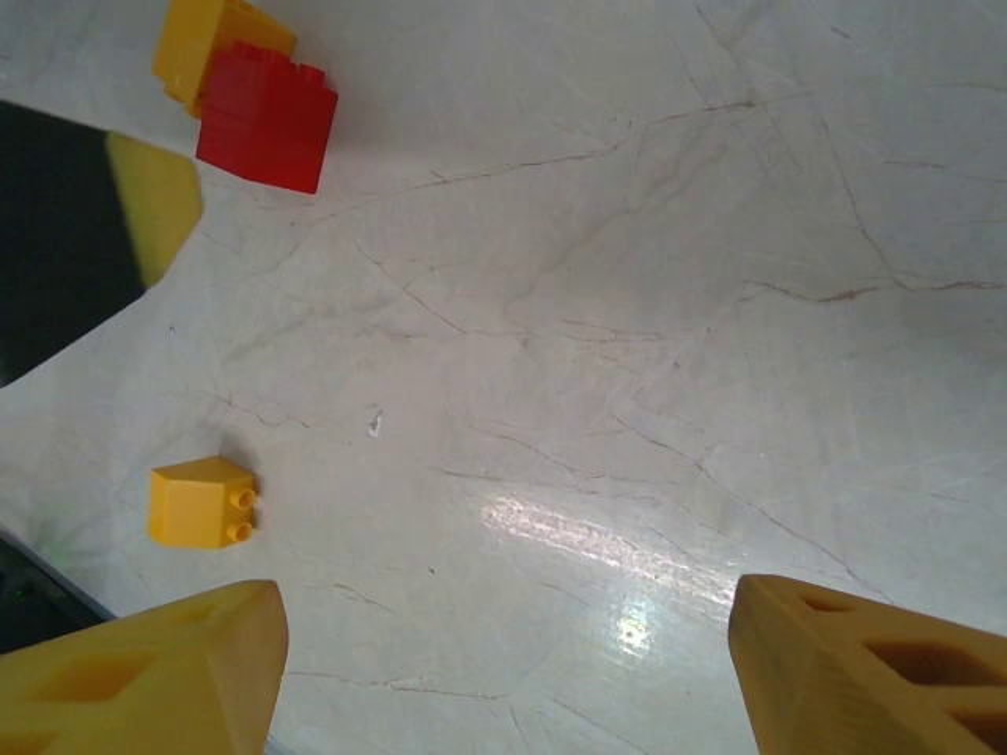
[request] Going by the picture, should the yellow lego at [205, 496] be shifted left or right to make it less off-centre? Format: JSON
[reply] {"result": "right"}
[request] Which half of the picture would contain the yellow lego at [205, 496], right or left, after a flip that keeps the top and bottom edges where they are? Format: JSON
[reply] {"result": "right"}
